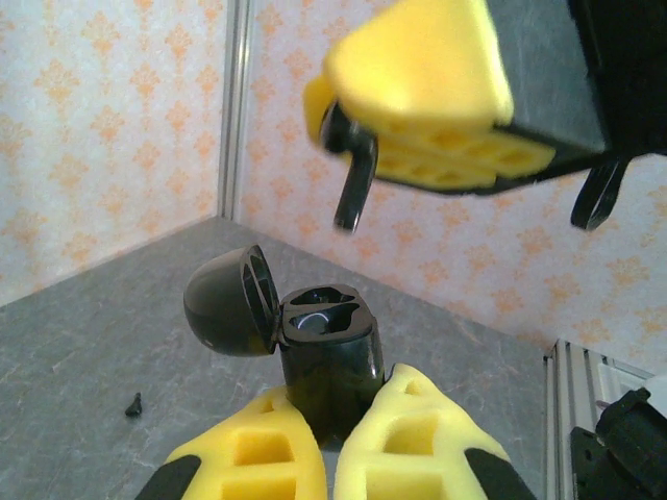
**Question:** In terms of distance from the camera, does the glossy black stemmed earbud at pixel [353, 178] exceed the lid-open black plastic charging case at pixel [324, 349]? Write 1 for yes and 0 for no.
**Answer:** 1

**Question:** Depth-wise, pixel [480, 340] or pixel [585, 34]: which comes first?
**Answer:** pixel [585, 34]

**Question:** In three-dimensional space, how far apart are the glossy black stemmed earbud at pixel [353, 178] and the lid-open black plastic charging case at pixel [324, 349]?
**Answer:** 4 cm

